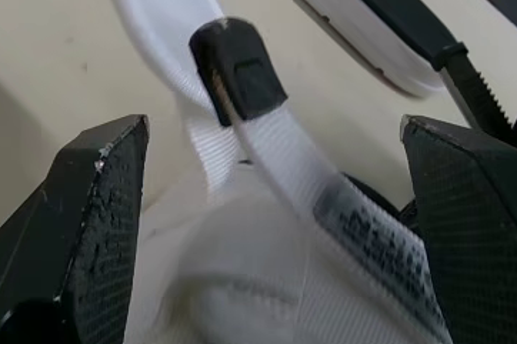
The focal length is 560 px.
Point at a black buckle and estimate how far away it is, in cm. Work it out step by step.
Position in the image: (239, 76)
Endpoints: (203, 83), (267, 55)
Span in the image = √((267 − 203)² + (83 − 55)²) = 70 px
Real span ≈ 1.3 cm
Distance = focal length × real span ÷ span in the image = 560 × 1.3 ÷ 70 = 10.4 cm
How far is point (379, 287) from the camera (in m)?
0.088
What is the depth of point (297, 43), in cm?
29.5
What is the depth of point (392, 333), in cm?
8.9
